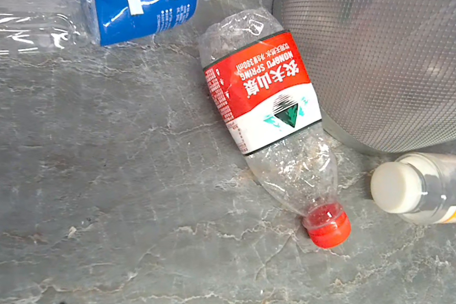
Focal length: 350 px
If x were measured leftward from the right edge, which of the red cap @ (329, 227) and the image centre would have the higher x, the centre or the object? the centre
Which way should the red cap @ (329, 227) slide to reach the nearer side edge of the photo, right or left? right
